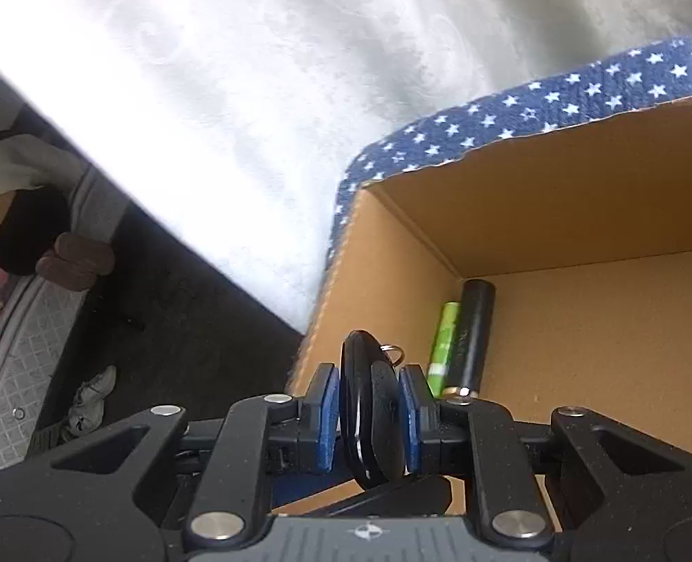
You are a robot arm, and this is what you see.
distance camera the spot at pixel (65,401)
~1.690 metres
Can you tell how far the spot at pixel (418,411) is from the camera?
~0.103 metres
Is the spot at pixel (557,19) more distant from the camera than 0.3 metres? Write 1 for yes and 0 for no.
1
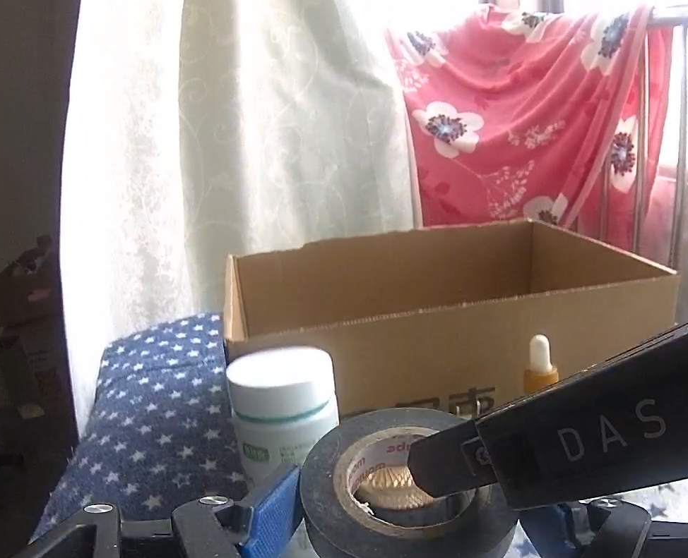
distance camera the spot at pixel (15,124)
~1.481 metres
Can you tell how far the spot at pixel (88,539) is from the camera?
~0.080 metres
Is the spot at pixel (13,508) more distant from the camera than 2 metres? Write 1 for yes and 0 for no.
0
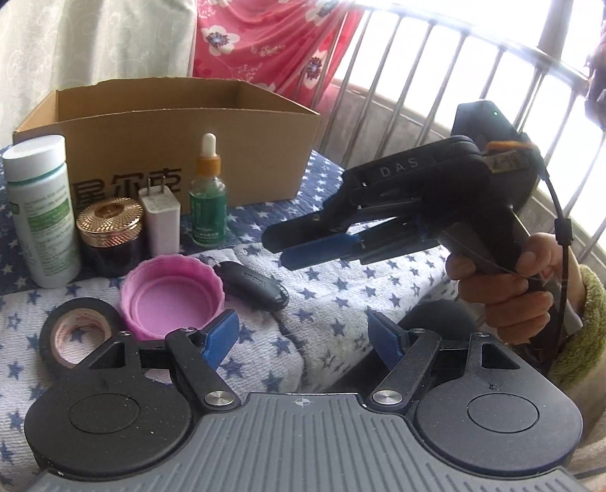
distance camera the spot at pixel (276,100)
~0.340 metres
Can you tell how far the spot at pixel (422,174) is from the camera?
~0.133 metres
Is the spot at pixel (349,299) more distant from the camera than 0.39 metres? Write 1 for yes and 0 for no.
0
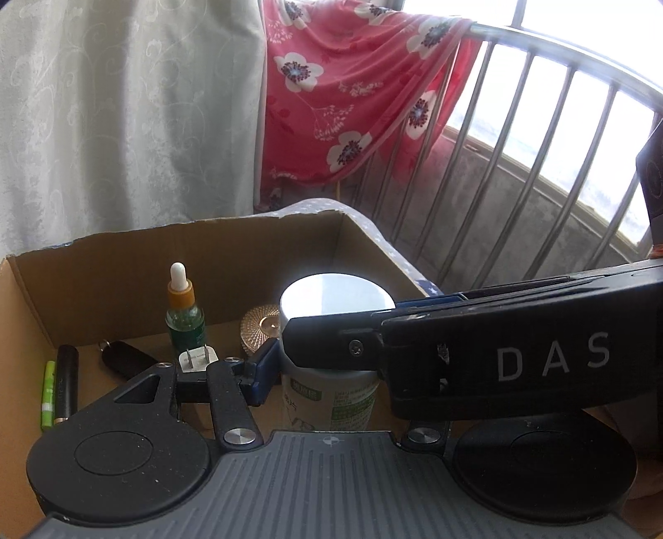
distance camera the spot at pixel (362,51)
~1.037 metres
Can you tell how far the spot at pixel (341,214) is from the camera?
~0.270 metres
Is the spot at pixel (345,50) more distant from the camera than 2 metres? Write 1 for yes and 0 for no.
0
